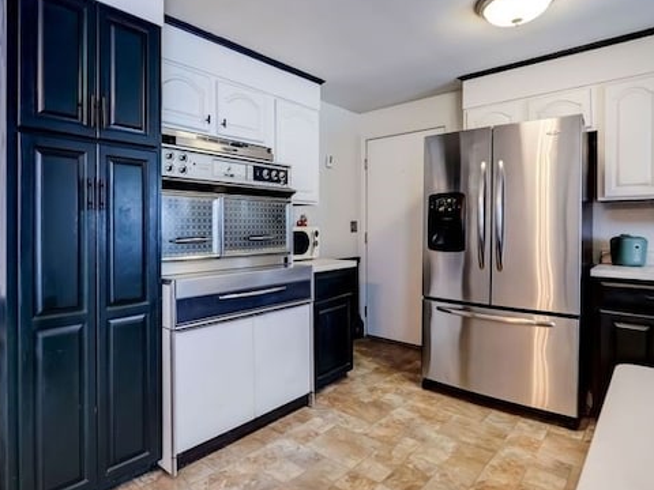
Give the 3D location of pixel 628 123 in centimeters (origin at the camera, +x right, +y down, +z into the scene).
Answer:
(197, -80, 298)

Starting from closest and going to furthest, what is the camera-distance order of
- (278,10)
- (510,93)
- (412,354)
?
(278,10) → (510,93) → (412,354)

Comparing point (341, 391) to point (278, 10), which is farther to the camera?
point (341, 391)

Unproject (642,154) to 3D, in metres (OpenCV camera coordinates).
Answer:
(2.03, -0.59, 2.94)

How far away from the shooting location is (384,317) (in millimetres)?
4496

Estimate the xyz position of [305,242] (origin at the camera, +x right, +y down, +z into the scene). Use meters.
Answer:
(-0.20, -0.02, 3.64)

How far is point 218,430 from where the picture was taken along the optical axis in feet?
7.20

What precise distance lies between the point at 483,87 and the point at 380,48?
1.03 meters

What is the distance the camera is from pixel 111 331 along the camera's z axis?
1.78 m

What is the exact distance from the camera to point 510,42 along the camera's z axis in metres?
2.98

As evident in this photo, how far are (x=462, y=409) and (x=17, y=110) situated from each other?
3031 millimetres

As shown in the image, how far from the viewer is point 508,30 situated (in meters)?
2.80

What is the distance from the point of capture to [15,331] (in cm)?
149

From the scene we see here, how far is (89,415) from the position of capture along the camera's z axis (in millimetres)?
1713

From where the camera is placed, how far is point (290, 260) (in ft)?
9.30

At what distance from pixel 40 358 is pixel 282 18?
224 cm

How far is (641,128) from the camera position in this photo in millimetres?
2946

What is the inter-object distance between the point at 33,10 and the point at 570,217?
9.61ft

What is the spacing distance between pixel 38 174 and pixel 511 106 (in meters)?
3.25

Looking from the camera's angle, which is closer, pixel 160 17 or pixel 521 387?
pixel 160 17

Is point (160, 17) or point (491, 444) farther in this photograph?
point (491, 444)

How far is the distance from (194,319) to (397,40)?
2.24m

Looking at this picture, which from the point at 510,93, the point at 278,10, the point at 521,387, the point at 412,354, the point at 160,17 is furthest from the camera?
the point at 412,354
